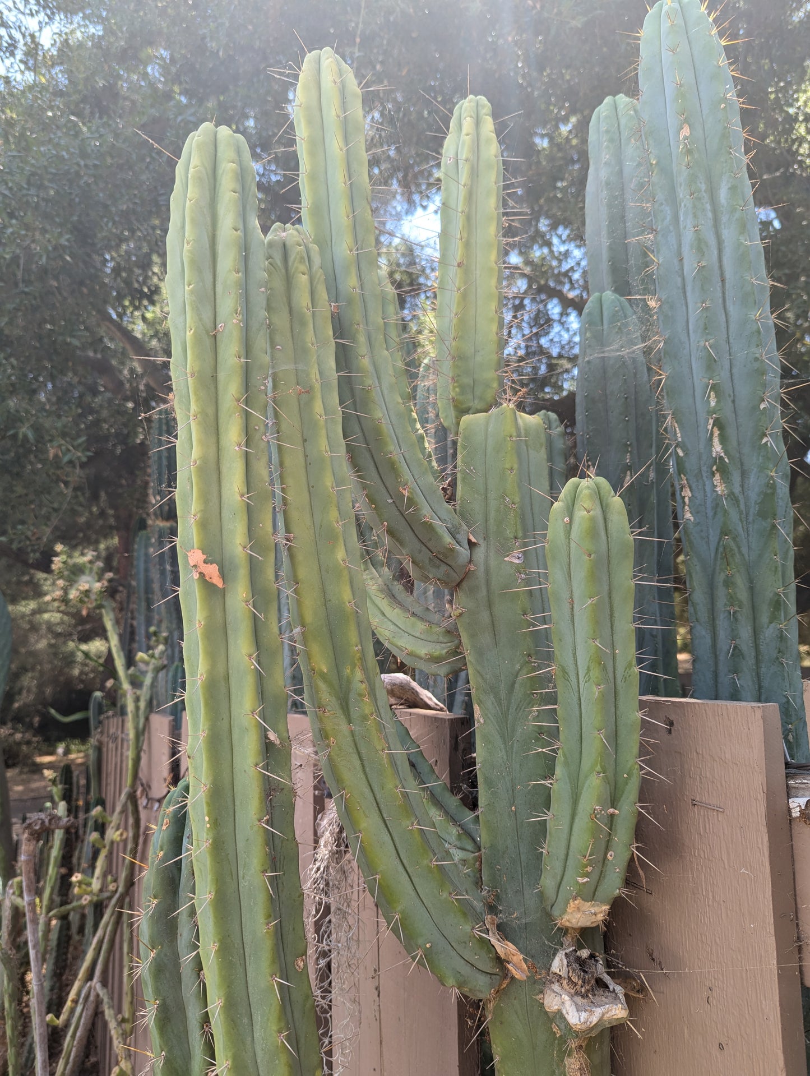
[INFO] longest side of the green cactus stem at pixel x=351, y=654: 0.79 metres
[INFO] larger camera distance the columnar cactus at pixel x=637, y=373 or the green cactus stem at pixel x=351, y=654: the columnar cactus
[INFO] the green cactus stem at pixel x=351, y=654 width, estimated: 0.07 metres
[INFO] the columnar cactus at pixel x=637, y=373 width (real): 0.12 metres
